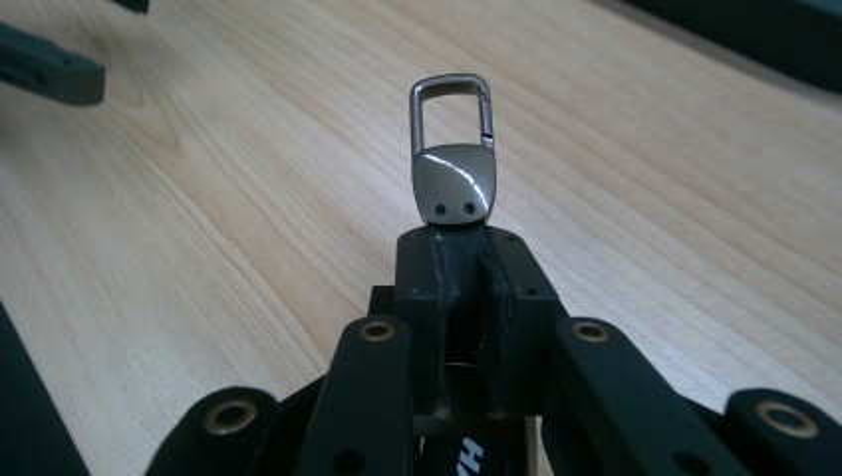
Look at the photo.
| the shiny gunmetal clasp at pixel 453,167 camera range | 3.6 in |
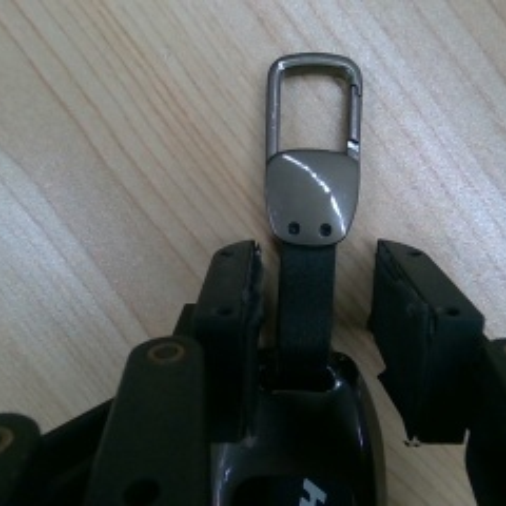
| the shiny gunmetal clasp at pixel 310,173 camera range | 3.9 in |
